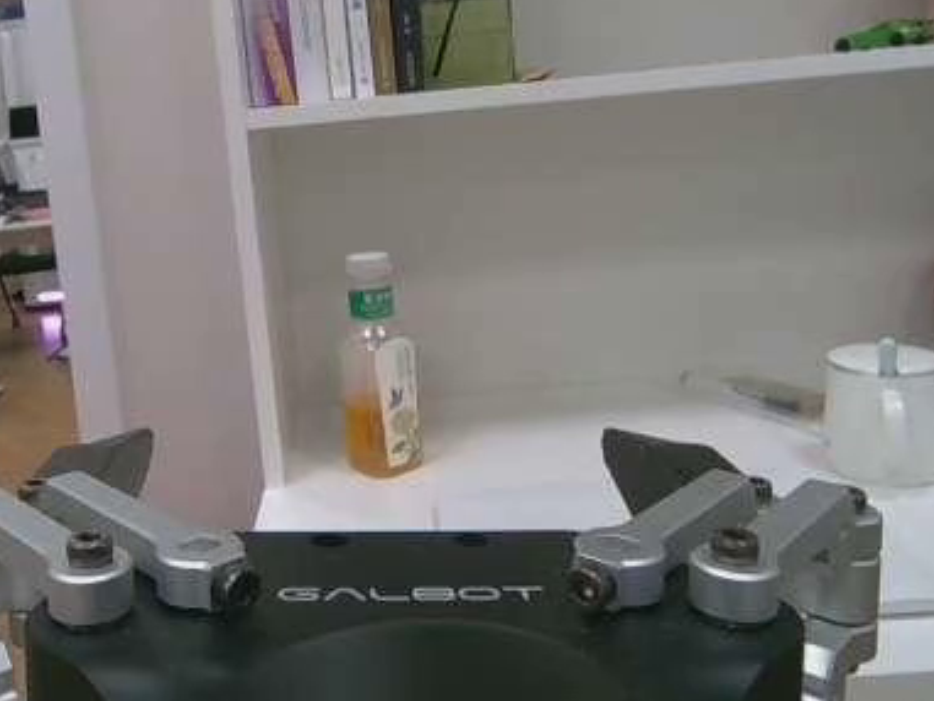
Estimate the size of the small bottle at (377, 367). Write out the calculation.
True size ≈ 20.6 cm
Edge pixels: (371, 252), (384, 477)
Size in the image = √((384 − 371)² + (477 − 252)²) = 225 px
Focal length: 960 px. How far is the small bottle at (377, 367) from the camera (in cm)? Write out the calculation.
Distance from the camera = focal length × true size / size in the image = 960 × 20.6 / 225 = 87.9 cm
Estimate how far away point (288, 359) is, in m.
1.031
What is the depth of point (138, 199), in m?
1.106
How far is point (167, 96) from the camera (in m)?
1.089
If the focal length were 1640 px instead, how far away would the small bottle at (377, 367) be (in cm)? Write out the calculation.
Distance from the camera = focal length × true size / size in the image = 1640 × 20.6 / 225 = 150.2 cm
